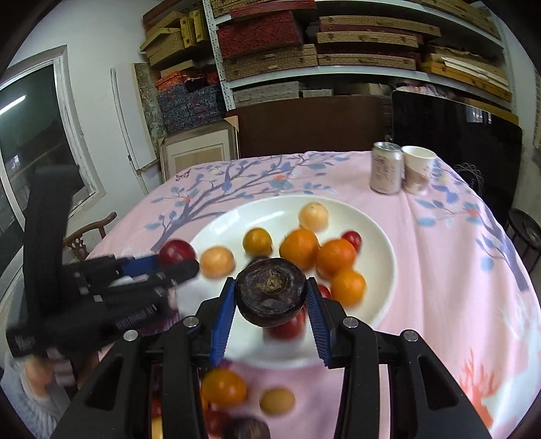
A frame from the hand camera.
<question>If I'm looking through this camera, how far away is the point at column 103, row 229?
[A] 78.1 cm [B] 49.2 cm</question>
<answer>[A] 78.1 cm</answer>
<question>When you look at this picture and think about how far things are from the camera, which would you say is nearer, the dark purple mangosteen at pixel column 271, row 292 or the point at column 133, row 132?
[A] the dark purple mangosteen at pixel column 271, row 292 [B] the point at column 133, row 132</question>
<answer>[A] the dark purple mangosteen at pixel column 271, row 292</answer>
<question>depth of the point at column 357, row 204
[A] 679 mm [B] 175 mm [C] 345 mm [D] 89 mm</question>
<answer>[C] 345 mm</answer>
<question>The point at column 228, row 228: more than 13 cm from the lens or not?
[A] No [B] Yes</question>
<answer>[B] Yes</answer>
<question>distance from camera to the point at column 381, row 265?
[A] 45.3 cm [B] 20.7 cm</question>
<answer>[B] 20.7 cm</answer>
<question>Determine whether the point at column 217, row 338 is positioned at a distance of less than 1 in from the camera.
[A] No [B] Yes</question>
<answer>[A] No</answer>
